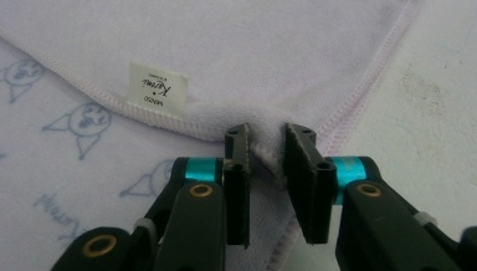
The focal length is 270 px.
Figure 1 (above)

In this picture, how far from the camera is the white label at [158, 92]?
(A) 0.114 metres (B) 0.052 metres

(A) 0.114 metres

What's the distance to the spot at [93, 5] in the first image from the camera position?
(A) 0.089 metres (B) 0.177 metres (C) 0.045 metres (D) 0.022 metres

(B) 0.177 metres

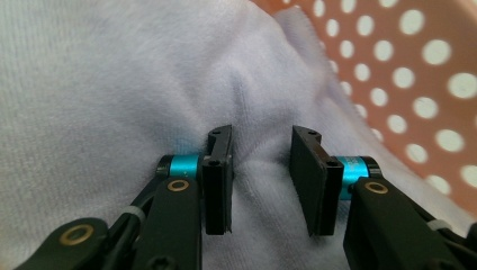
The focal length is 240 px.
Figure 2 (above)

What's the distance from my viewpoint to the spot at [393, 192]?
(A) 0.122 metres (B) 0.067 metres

(B) 0.067 metres

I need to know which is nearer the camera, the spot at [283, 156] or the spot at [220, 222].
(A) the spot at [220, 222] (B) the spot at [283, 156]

(A) the spot at [220, 222]

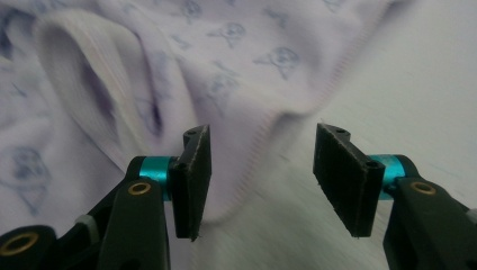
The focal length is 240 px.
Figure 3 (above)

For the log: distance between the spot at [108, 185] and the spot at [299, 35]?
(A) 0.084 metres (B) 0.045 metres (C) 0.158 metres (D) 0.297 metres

(C) 0.158 metres

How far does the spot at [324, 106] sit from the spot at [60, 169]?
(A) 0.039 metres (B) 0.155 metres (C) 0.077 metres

(B) 0.155 metres

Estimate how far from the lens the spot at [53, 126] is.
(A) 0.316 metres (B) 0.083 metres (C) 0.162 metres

(C) 0.162 metres

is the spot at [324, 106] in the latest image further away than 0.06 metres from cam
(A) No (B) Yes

(B) Yes

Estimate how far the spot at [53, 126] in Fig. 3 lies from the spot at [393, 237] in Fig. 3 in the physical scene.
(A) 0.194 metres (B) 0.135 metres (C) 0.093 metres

(A) 0.194 metres

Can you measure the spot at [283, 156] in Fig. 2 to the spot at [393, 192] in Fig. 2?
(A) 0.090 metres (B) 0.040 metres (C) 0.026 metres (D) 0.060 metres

(D) 0.060 metres

